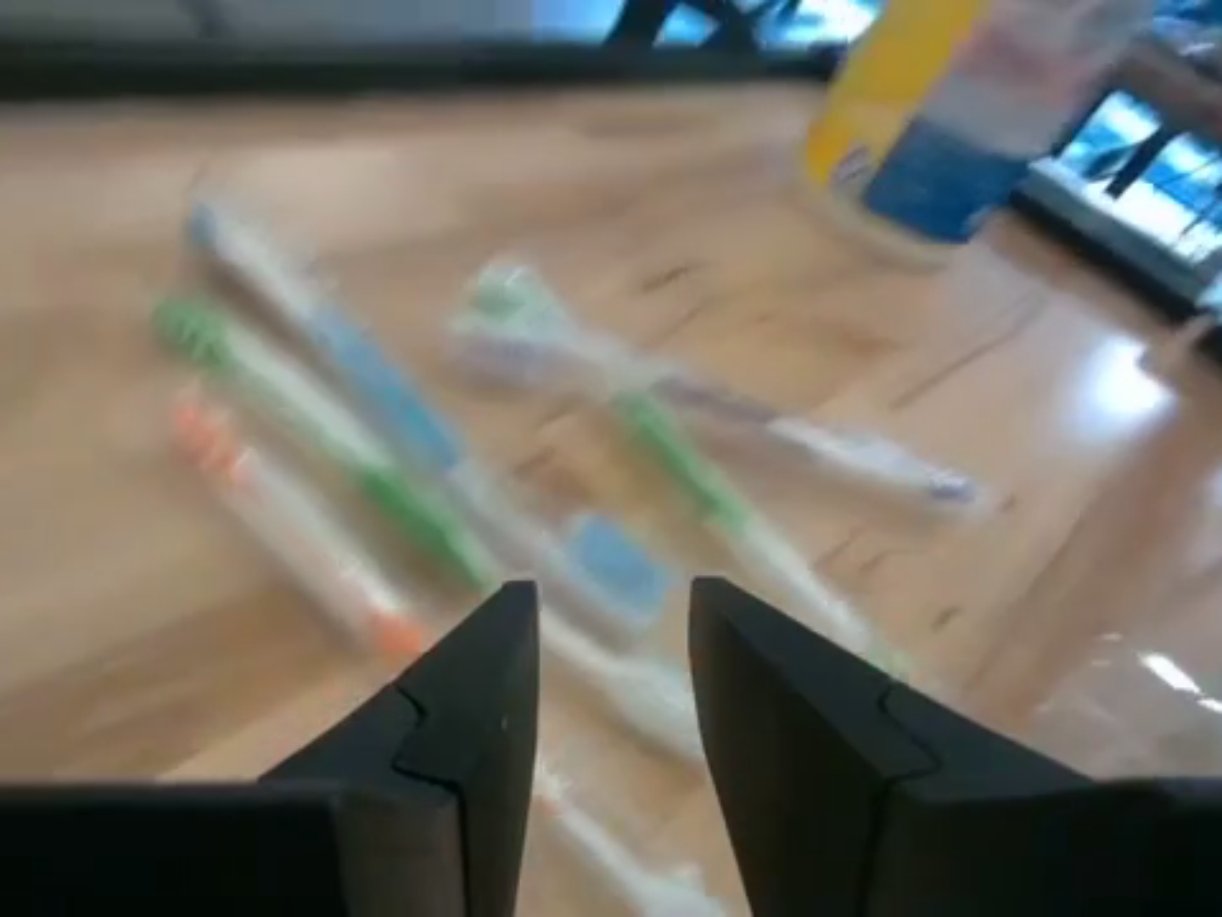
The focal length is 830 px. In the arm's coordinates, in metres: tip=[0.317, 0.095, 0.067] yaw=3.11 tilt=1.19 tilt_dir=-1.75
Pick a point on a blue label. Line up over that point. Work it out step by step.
Blue label: pixel (398, 406)
Going straight down, the gripper lands at: (458, 844)
Gap right in the image ≈ -0.029 m
Gap up in the image ≈ 0.110 m
Image right, in the arm's axes = (cos(yaw), sin(yaw)) = (cos(3.11), sin(3.11)) = (-1.000, 0.032)
Image up, in the arm's axes = (-sin(yaw), cos(yaw)) = (-0.032, -1.000)
Move = gap right × image right + gap up × image up = -0.029 × (-1.000, 0.032) + 0.110 × (-0.032, -1.000) = (0.025, -0.111) m
New position = tip + move = (0.317, 0.095) + (0.025, -0.111) = (0.342, -0.016) m
Distance to move = √(0.025² + (-0.111)²) = 0.114 m
Lined up already (within 0.02 m)? 0.114 ≥ 0.02, so no
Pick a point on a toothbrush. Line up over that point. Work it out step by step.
Toothbrush: pixel (263, 492)
Going straight down, the gripper lands at: (458, 844)
Gap right in the image ≈ -0.056 m
Gap up in the image ≈ 0.074 m
Image right, in the arm's axes = (cos(yaw), sin(yaw)) = (cos(3.11), sin(3.11)) = (-1.000, 0.032)
Image up, in the arm's axes = (-sin(yaw), cos(yaw)) = (-0.032, -1.000)
Move = gap right × image right + gap up × image up = -0.056 × (-1.000, 0.032) + 0.074 × (-0.032, -1.000) = (0.054, -0.076) m
New position = tip + move = (0.317, 0.095) + (0.054, -0.076) = (0.371, 0.019) m
Distance to move = √(0.054² + (-0.076)²) = 0.093 m
Lined up already (within 0.02 m)? 0.093 ≥ 0.02, so no
